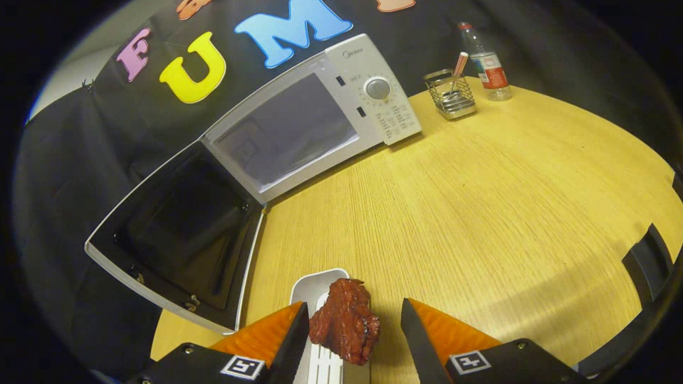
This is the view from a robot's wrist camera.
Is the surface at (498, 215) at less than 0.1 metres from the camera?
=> no
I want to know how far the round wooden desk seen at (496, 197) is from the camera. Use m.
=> Looks like 0.203 metres.
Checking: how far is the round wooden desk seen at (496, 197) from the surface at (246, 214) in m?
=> Around 0.396 metres, point to point.
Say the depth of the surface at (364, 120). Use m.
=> Roughly 0.388 metres from the viewpoint.
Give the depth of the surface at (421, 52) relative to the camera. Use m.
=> It's about 0.622 metres away.
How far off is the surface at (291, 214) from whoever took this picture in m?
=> That's 0.409 metres.
